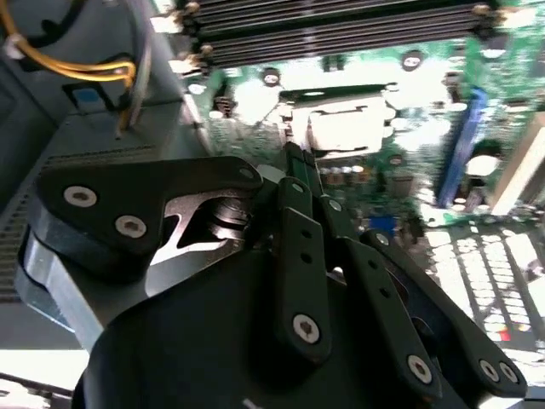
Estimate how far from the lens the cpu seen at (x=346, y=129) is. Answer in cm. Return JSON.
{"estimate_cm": 20.6}
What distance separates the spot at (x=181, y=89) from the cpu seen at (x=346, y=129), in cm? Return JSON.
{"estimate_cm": 10.4}
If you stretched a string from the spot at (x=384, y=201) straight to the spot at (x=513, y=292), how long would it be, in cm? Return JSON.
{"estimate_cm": 11.8}
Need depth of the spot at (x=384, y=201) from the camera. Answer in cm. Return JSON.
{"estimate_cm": 27.1}
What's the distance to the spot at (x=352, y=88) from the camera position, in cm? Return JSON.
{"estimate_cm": 19.1}
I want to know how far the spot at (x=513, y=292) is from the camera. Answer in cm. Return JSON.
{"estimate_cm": 25.3}
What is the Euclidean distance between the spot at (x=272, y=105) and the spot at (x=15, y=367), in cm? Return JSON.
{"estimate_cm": 18.6}
